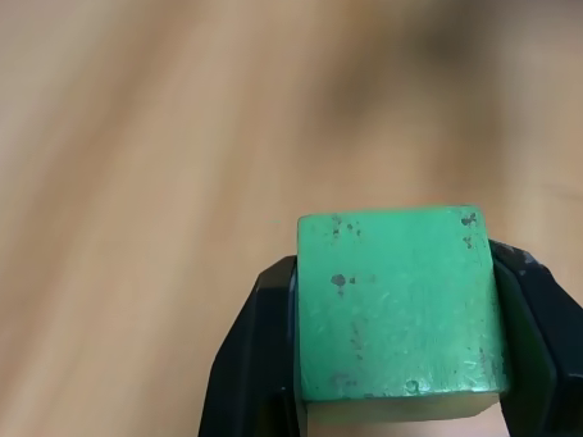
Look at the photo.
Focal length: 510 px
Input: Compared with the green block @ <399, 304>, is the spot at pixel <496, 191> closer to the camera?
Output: Nope
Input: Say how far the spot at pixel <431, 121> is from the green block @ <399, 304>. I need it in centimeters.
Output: 19.9 centimeters
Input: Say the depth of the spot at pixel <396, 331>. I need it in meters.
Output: 0.100 meters
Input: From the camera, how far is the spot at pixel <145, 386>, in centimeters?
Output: 21.0 centimeters
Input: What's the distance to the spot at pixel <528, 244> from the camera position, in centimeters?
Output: 23.4 centimeters
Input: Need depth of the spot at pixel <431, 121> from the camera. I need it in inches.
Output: 11.0 inches
